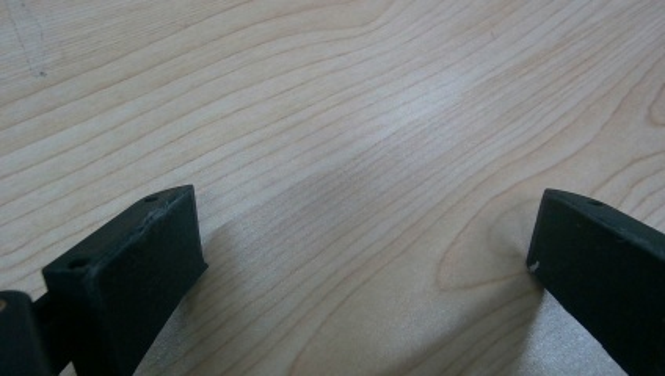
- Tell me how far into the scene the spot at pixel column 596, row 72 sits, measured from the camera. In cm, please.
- approx. 13 cm
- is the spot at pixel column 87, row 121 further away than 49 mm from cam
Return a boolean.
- true
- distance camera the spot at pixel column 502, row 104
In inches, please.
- approx. 5 in
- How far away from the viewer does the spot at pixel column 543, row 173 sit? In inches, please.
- approx. 4 in
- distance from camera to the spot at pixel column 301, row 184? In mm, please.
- approx. 107 mm
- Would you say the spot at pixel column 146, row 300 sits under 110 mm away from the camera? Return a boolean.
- true
